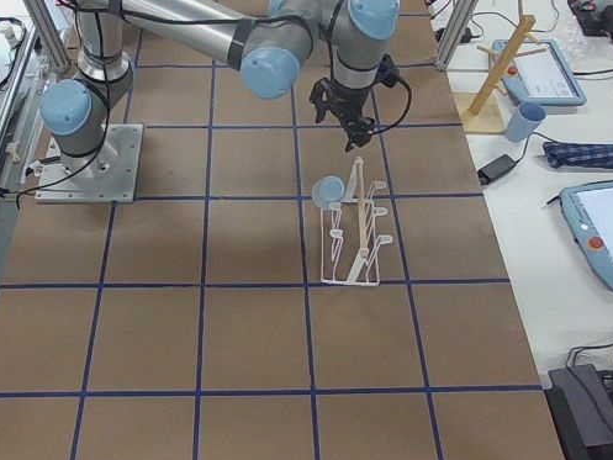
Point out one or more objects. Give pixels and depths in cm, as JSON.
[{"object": "wooden cup tree stand", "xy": [487, 112], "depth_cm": 140.0}, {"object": "blue plaid pencil case", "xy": [561, 156], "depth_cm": 130.2}, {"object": "blue cup on desk", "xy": [527, 116], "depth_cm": 129.6}, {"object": "black power adapter", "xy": [506, 162], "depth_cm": 130.4}]
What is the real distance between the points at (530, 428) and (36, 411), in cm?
99.5
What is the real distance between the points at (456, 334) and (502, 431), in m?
0.198
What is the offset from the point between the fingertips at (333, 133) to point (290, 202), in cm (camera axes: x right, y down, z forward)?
-7.1, 13.6, 22.1
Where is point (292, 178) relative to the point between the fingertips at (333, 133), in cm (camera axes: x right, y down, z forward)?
-6.2, 6.9, 25.7
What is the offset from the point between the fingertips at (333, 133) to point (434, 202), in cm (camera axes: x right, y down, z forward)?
29.6, 13.7, 21.0
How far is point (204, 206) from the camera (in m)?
1.169
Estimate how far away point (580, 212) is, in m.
1.192
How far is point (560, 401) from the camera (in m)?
0.925
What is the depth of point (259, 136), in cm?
128.2
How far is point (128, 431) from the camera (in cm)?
91.0
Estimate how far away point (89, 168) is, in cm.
115.6
